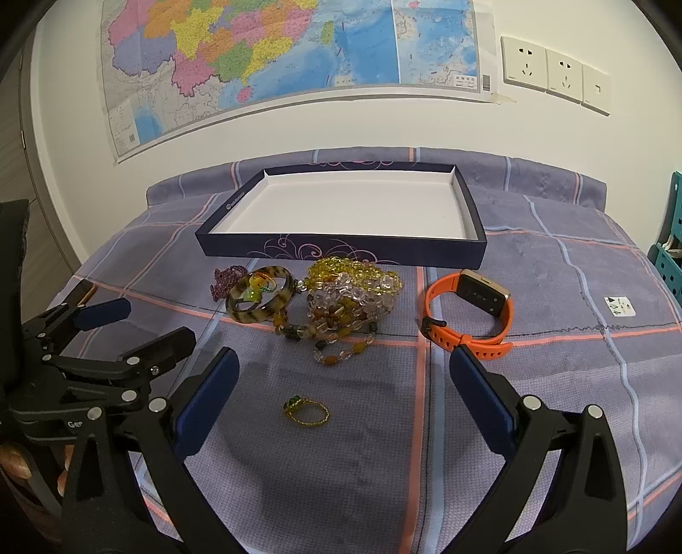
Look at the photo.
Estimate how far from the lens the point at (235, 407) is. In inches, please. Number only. 5.5
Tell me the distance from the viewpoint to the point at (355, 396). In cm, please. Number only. 14.3
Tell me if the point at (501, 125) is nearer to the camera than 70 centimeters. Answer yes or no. yes
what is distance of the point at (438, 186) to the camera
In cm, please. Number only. 34.2
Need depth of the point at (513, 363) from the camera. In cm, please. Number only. 14.0
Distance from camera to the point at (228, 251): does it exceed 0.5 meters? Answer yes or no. no
